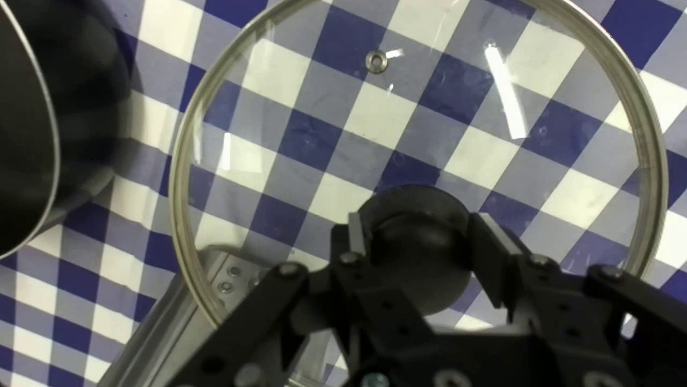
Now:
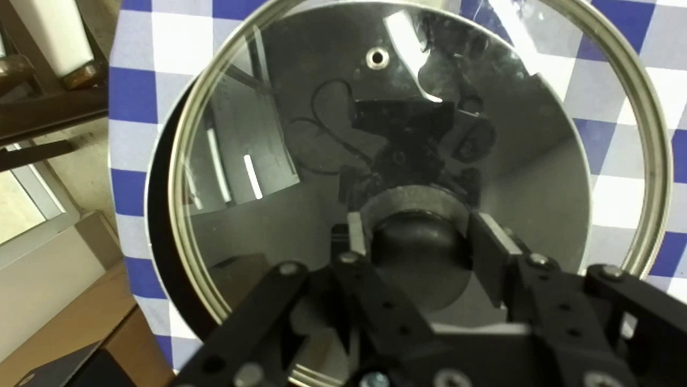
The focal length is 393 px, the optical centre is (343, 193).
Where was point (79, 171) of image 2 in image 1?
out of view
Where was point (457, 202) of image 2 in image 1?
moved
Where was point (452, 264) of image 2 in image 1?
moved
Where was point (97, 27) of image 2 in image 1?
out of view
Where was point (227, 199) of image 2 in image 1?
out of view
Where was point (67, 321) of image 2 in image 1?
out of view
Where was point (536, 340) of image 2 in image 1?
on the gripper
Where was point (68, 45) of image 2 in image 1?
out of view
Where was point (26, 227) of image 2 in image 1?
out of view
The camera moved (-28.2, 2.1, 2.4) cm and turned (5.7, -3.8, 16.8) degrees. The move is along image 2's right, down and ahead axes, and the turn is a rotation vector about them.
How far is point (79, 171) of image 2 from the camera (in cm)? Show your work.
Same point in image 1: out of view, so can't triangulate
Estimated depth ≈ 115.6 cm
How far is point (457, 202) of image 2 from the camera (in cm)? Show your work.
Same point in image 1: it moved, so can't triangulate
Estimated depth ≈ 16.5 cm
